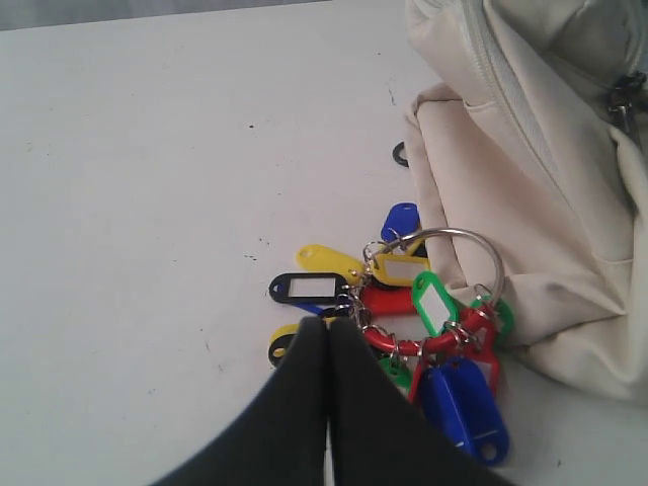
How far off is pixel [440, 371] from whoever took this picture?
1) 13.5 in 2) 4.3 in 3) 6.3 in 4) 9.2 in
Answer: 4)
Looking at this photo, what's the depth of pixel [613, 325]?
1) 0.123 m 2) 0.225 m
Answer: 2)
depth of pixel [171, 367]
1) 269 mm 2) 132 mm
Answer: 1)
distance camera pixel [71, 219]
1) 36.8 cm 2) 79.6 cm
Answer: 1)
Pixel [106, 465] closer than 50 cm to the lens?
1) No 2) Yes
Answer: 2)
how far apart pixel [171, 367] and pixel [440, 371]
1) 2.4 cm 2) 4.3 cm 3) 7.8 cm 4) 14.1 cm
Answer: 4)
